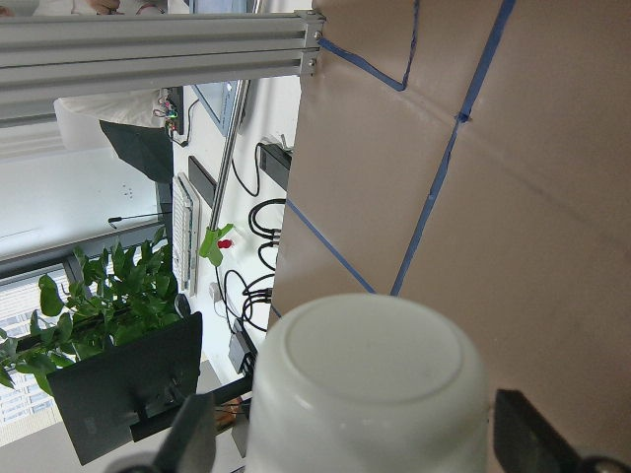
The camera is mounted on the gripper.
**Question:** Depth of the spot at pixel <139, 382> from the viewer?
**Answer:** 102.8 cm.

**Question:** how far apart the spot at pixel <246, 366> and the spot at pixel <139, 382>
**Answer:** Approximately 28.0 cm.

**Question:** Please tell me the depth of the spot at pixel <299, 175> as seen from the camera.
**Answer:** 64.4 cm, roughly.

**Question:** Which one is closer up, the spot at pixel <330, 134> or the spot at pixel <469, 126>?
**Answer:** The spot at pixel <469, 126> is nearer the lens.

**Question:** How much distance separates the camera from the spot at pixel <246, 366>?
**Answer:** Approximately 120.9 cm.

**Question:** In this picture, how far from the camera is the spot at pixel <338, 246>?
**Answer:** About 61.2 cm from the camera.

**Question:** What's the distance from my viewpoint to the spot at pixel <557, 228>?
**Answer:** It's about 35.5 cm away.

